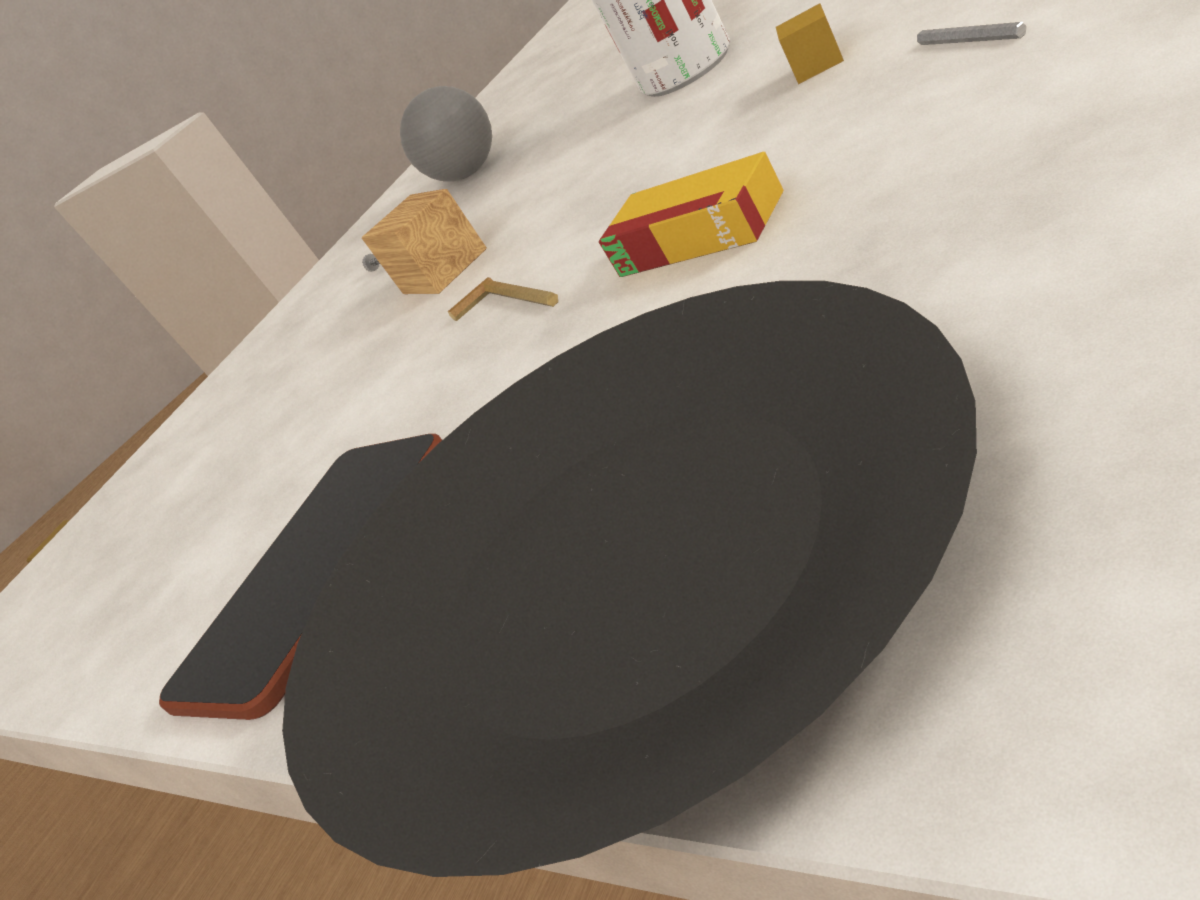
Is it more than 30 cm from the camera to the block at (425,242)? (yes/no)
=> Yes
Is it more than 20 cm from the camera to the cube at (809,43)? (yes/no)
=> Yes
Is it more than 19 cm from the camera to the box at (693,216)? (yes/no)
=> Yes
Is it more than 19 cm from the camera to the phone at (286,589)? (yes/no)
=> Yes
